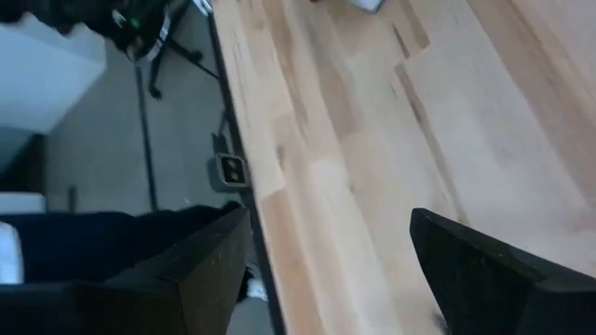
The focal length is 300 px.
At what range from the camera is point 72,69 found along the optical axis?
7.784 ft

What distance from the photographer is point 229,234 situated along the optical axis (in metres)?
0.08

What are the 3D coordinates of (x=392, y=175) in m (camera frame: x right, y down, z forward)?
(0.093, 0.006, 0.316)

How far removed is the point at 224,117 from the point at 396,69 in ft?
0.87

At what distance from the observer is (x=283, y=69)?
0.42m

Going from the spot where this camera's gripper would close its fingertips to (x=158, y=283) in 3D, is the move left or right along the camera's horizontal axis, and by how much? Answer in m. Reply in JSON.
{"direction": "left", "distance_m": 0.038}

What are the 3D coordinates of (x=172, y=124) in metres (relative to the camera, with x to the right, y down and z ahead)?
(-0.786, -0.271, 1.806)

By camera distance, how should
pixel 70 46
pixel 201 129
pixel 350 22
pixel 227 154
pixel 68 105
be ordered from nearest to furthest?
pixel 350 22 → pixel 227 154 → pixel 201 129 → pixel 70 46 → pixel 68 105

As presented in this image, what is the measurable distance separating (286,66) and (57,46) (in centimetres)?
264.5

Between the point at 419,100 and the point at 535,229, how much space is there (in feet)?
0.50

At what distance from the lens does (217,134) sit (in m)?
0.43

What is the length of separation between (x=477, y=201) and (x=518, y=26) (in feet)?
0.53

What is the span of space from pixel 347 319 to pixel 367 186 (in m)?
0.14

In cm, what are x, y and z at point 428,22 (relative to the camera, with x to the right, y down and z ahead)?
(13.1, -15.4, 31.4)

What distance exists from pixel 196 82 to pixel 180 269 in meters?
1.83

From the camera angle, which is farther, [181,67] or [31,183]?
[31,183]

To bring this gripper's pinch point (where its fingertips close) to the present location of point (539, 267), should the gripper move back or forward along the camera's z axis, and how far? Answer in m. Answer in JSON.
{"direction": "back", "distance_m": 0.046}

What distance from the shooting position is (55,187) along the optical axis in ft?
8.86

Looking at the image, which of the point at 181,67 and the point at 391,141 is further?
the point at 181,67

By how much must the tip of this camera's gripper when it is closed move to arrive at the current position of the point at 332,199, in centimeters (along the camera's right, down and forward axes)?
(2.4, 1.7, 24.1)

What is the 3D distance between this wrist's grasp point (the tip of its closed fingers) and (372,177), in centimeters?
22.8

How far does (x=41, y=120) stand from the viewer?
268.5 centimetres

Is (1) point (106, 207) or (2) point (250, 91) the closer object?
(2) point (250, 91)

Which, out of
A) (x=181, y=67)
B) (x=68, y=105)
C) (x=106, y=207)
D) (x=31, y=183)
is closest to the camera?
(x=181, y=67)

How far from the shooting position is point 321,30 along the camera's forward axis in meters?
0.39

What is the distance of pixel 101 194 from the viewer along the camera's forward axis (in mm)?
2202

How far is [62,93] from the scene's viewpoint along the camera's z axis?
2.53 metres
